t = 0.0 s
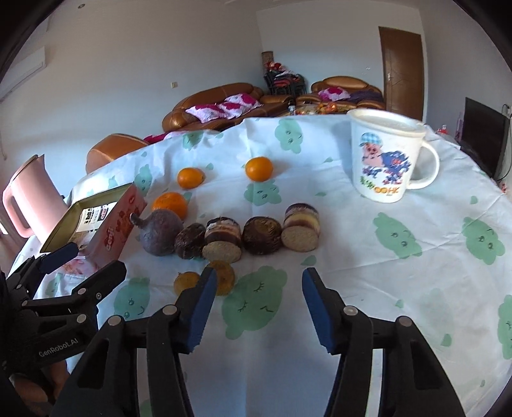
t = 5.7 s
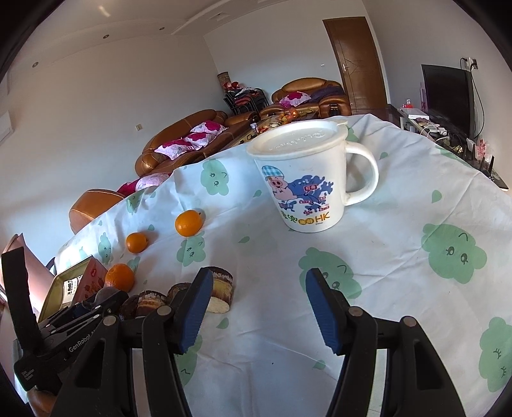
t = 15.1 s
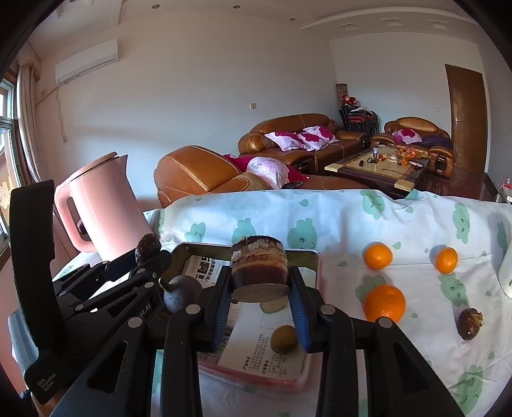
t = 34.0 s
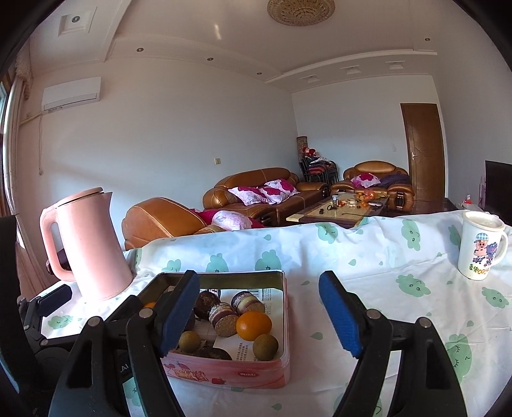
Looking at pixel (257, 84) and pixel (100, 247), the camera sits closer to pixel (100, 247).
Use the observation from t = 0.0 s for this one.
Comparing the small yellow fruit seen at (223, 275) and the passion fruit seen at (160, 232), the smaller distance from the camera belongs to the small yellow fruit.
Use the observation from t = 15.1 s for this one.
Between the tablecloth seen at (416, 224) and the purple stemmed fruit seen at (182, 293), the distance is 31.7 cm.
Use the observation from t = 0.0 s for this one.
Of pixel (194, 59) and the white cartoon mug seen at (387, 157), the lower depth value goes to the white cartoon mug seen at (387, 157).
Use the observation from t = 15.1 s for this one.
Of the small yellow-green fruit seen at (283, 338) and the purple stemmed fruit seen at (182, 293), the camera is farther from the purple stemmed fruit.
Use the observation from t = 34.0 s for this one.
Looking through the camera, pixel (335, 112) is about 373.1 cm away.
